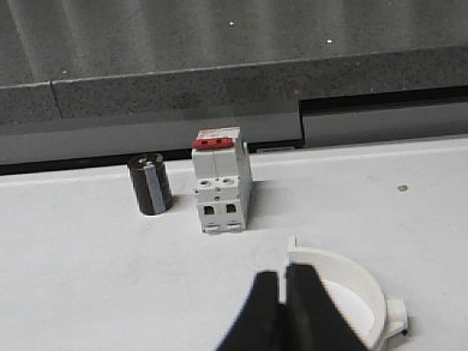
From the camera's view, the red switch is on which side of the black cylinder at (149, 186): left or right? Answer: right
Horizontally speaking, is the black cylinder at (149, 186) between the red switch and the right edge of the image? Answer: no
